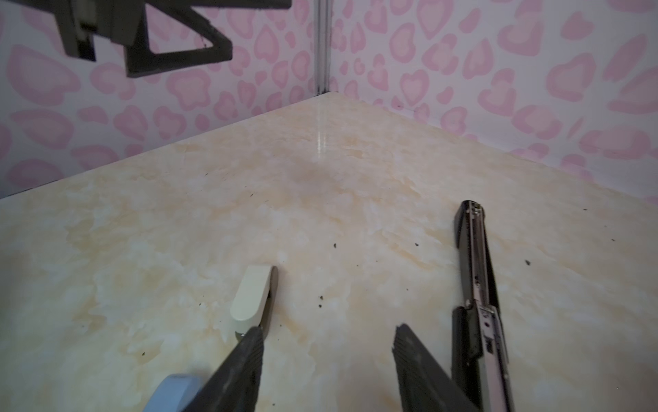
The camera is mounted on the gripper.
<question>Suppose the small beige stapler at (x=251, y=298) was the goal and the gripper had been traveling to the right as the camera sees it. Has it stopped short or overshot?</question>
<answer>Overshot.</answer>
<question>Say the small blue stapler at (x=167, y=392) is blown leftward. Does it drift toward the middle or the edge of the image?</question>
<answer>The edge.</answer>
